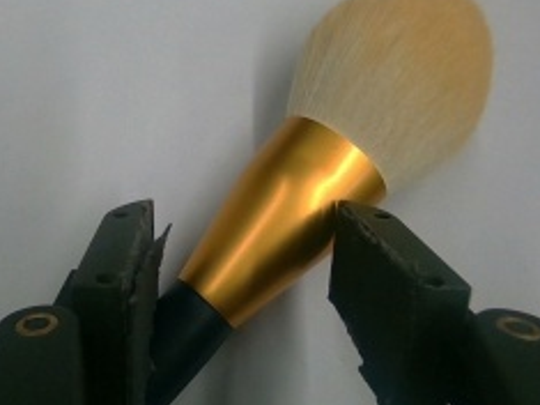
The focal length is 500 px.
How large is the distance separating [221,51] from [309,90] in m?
0.05

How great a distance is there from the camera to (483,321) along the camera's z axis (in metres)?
0.07

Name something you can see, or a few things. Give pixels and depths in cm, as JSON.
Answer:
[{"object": "brush", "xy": [290, 210], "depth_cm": 9.4}]

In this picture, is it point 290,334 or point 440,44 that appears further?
point 290,334

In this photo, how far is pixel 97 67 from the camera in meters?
0.13

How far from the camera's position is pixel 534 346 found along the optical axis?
69mm

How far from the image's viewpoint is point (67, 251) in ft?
0.39

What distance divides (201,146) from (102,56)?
0.04 metres

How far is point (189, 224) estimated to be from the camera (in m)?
0.13

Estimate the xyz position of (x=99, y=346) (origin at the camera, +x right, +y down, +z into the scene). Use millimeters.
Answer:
(-24, 20, 67)

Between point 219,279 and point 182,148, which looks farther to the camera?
point 182,148

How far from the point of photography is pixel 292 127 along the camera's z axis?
4.04 inches

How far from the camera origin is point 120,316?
0.220 feet

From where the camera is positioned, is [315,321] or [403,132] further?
[315,321]

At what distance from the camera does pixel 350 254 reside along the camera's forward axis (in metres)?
0.09

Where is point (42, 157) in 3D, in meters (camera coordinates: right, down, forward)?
(-0.059, -0.012, 0.123)

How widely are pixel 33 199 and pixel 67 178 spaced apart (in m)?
0.01

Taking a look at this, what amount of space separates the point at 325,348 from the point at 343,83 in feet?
0.21
